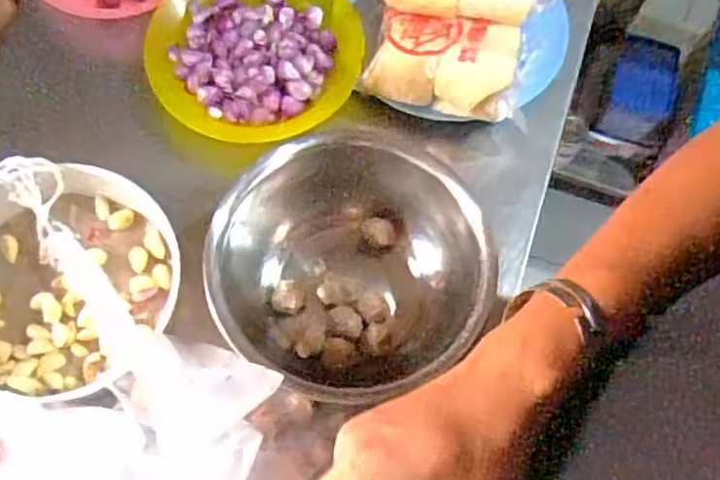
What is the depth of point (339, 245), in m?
0.534
